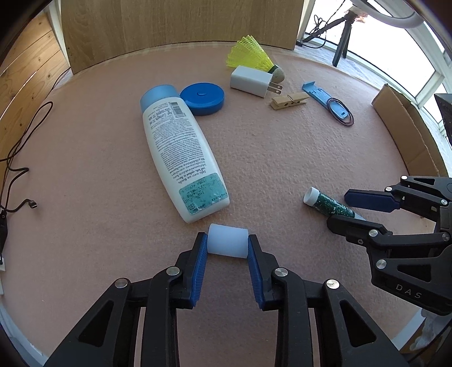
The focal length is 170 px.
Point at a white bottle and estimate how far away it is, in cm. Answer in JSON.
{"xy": [184, 159], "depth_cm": 12.2}
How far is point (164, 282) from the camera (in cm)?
6.8
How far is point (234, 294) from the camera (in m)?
0.113
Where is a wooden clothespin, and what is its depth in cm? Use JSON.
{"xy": [278, 102], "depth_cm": 17.4}
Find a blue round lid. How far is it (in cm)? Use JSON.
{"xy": [204, 98], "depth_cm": 16.5}
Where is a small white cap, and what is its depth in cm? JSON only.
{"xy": [311, 195], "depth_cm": 13.1}
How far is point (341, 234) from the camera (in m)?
0.123
